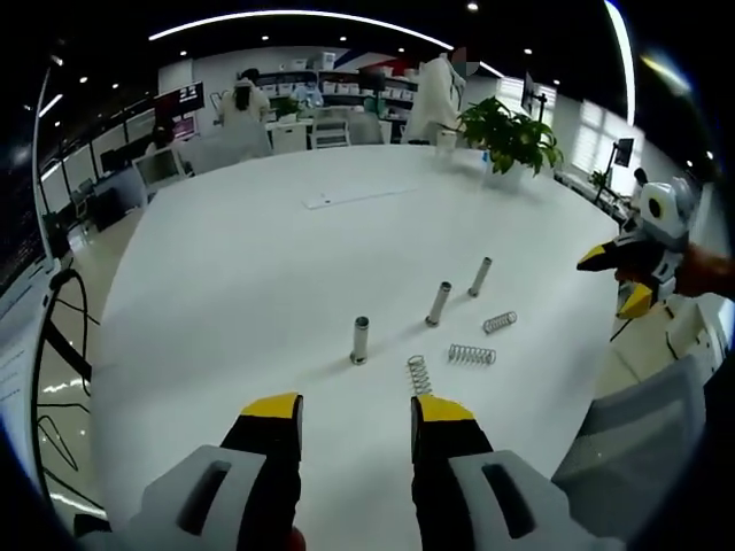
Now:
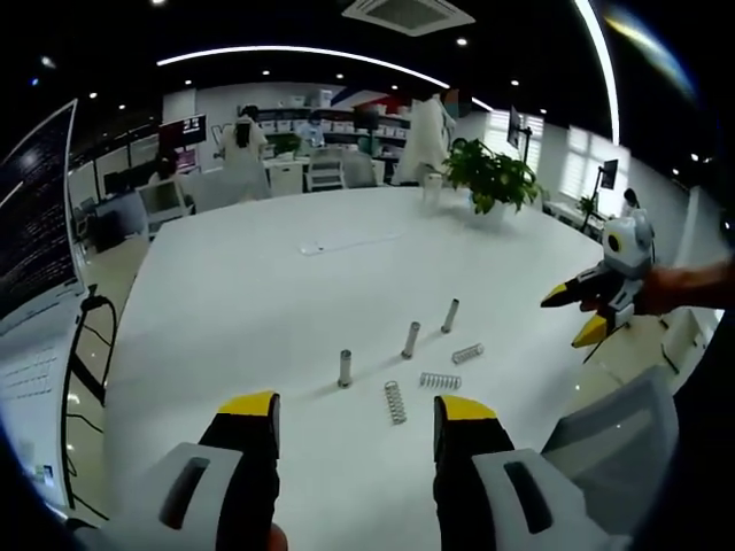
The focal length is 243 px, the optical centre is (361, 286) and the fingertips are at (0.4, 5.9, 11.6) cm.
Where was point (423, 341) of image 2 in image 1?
[449, 305]
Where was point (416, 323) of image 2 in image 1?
[446, 283]
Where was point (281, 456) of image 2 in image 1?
[303, 458]
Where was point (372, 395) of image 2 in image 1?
[393, 371]
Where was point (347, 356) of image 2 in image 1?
[363, 325]
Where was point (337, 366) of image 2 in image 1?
[350, 337]
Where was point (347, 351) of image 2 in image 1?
[363, 319]
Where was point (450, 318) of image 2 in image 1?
[480, 279]
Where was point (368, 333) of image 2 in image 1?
[384, 295]
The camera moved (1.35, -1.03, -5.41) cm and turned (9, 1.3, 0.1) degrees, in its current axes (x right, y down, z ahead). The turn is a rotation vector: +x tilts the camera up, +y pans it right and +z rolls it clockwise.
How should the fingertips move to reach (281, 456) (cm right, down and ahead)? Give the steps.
In image 1: (303, 458)
Lens distortion: too large to triangulate
Estimated depth ≈ 19.3 cm
Right of the camera ≈ -8.0 cm
Down from the camera ≈ 17.2 cm
From the fingertips = (right, down, depth) − fingertips = (-8.0, 17.2, 19.3) − (0.4, 5.9, 11.6) = (-8.4, 11.3, 7.7) cm
Between the fingers? no
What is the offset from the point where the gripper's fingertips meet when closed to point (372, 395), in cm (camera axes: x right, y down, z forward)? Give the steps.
In image 1: (393, 371)
Lens distortion: too large to triangulate
Estimated depth ≈ 26.7 cm
Right of the camera ≈ 1.3 cm
Down from the camera ≈ 12.9 cm
From the fingertips = (right, down, depth) − fingertips = (1.3, 12.9, 26.7) − (0.4, 5.9, 11.6) = (0.9, 7.0, 15.1) cm
Between the fingers? no
